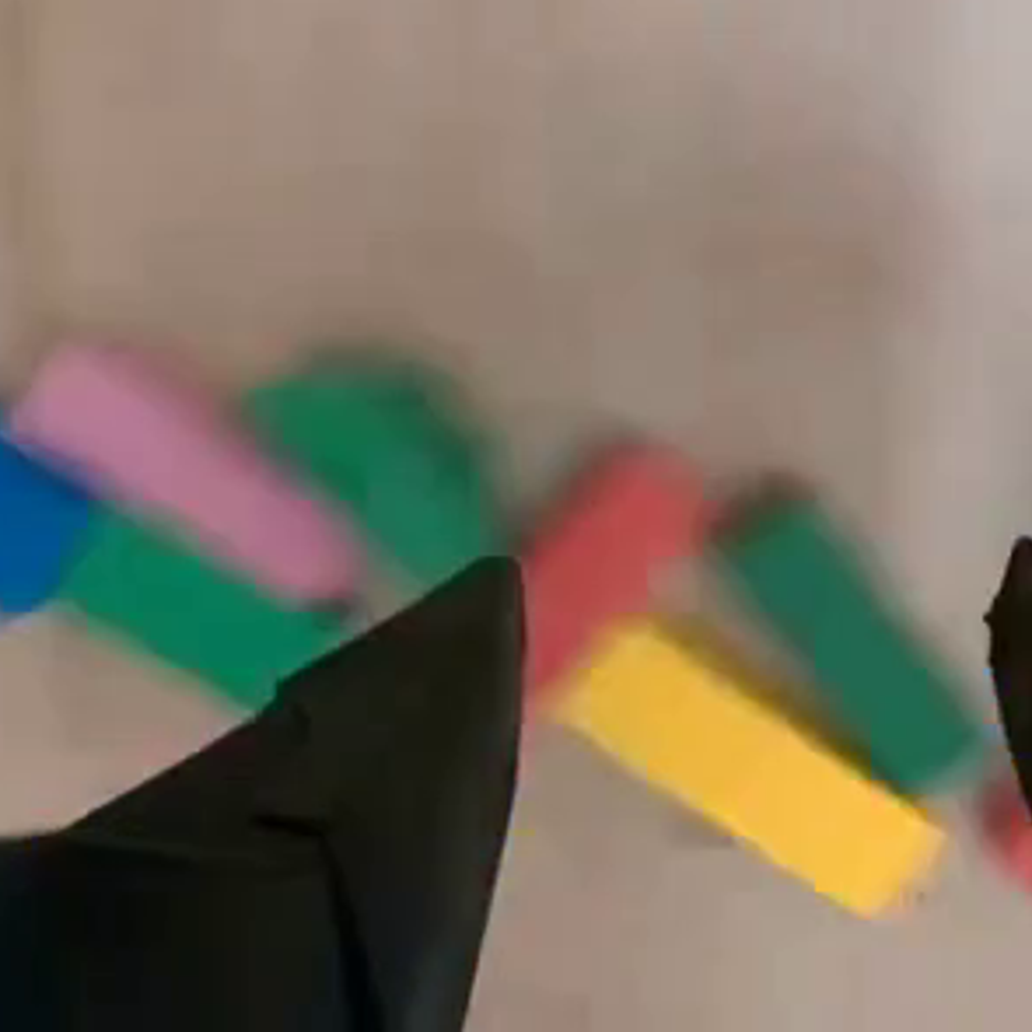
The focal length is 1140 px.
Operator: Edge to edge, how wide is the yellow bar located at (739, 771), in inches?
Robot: 1 inch
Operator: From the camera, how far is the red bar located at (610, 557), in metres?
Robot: That's 0.24 metres.
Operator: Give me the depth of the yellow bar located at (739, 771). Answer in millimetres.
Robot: That's 252 millimetres.
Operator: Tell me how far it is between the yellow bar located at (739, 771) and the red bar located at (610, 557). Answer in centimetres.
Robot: 6 centimetres or so.
